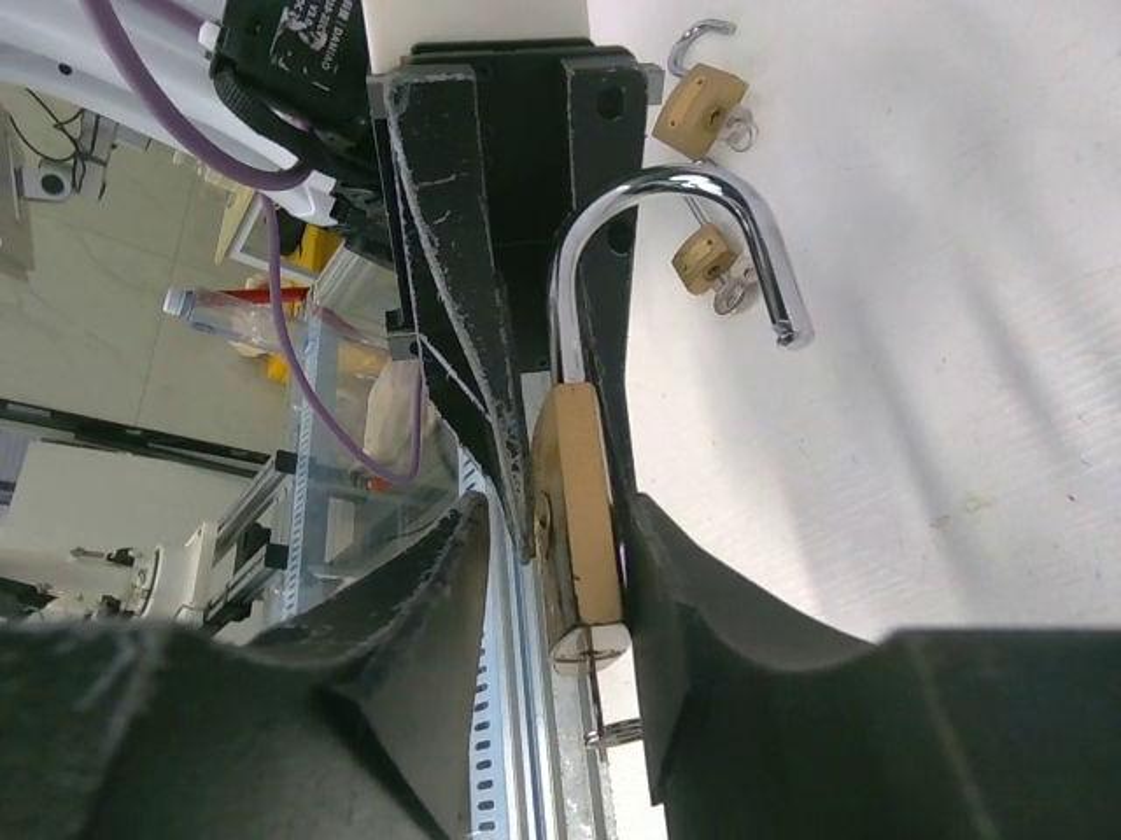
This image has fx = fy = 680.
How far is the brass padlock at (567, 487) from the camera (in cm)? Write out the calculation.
Real size ≈ 5.8 cm
Opposite edges: (555, 386), (590, 660)
Apparent size = √((590 - 555)² + (660 - 386)²) = 276 px
Distance from the camera = focal length × real size / apparent size = 680 × 5.8 / 276 = 14.3 cm
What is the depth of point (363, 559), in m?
0.767
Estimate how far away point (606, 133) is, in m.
0.169
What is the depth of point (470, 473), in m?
0.511
